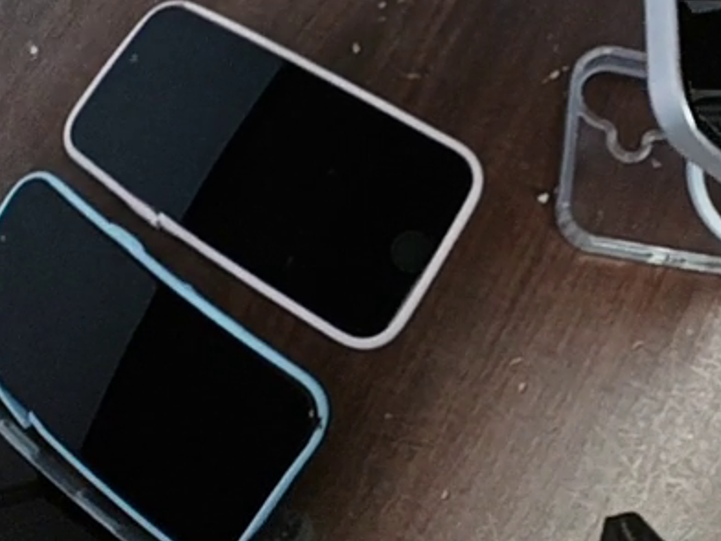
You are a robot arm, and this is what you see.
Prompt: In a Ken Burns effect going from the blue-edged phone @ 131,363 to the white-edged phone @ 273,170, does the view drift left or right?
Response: Right.

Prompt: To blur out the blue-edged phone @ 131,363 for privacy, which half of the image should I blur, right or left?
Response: Left.

